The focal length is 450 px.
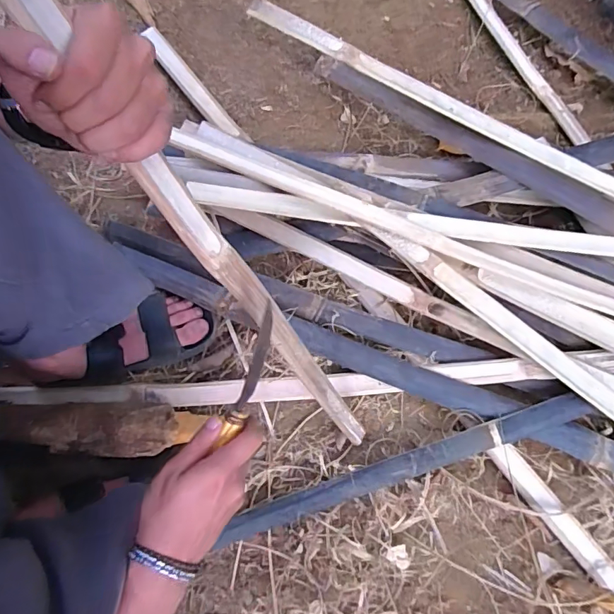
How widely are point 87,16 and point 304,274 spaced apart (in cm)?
44.7

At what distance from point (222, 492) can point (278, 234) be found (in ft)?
1.170

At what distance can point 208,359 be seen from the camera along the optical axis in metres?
0.627

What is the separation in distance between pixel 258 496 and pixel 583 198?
0.604m

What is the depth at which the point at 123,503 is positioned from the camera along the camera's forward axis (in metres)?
0.450

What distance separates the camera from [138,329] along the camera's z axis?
1.939ft

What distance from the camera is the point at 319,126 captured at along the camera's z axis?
0.740 metres

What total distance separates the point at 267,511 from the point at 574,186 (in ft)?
1.984

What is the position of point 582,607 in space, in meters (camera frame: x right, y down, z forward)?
(0.323, 0.352, 0.563)

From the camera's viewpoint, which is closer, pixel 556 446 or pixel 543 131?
pixel 556 446

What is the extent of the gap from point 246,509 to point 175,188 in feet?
1.409

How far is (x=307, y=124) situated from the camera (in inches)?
29.04

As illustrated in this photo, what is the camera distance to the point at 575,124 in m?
0.761

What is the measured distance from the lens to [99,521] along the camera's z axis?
0.430 meters

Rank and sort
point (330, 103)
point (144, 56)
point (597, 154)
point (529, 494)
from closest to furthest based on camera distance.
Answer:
point (144, 56) < point (529, 494) < point (597, 154) < point (330, 103)

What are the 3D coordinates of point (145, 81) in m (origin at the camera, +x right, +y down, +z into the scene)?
(-0.098, -0.136, 0.262)

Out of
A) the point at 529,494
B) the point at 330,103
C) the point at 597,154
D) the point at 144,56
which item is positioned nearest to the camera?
the point at 144,56

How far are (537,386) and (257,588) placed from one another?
439 mm

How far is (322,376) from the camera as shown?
0.499 m

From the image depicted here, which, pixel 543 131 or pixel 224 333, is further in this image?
pixel 543 131

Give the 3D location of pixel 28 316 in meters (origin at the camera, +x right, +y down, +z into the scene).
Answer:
(-0.280, 0.009, 0.446)

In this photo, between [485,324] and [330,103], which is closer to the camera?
[485,324]

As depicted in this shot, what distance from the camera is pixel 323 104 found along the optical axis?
752 mm
